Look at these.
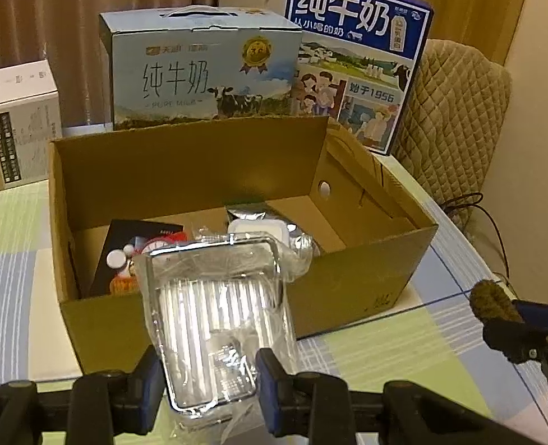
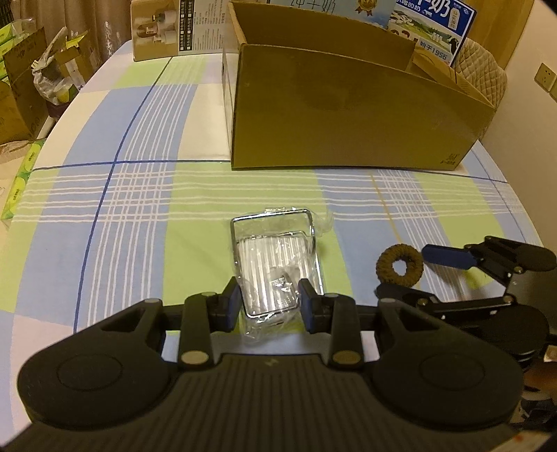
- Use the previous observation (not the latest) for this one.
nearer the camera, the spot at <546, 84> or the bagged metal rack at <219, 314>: the bagged metal rack at <219, 314>
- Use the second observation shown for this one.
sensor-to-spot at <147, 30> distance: 32.4 cm
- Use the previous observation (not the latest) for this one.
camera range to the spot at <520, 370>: 41.9 cm
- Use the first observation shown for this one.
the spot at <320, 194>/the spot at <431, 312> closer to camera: the spot at <431, 312>
